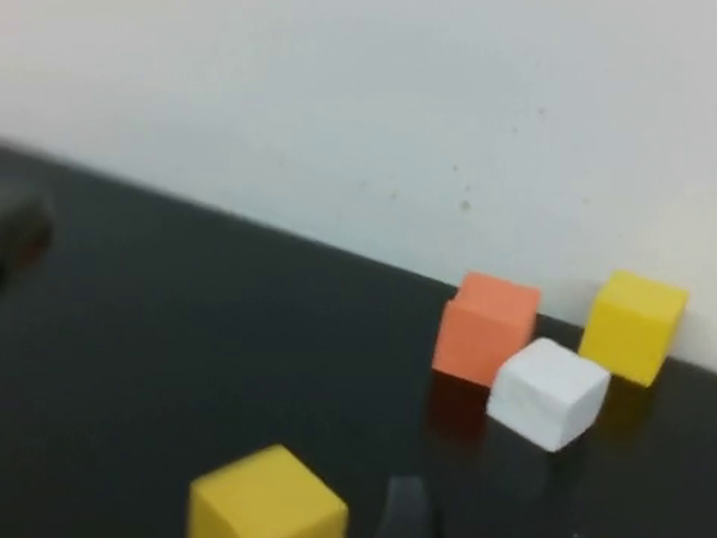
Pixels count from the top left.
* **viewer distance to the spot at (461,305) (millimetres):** 418
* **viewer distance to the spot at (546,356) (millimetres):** 407
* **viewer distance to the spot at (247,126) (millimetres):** 525
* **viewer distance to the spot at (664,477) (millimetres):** 388
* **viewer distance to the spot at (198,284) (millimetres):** 474
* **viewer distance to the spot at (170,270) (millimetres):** 483
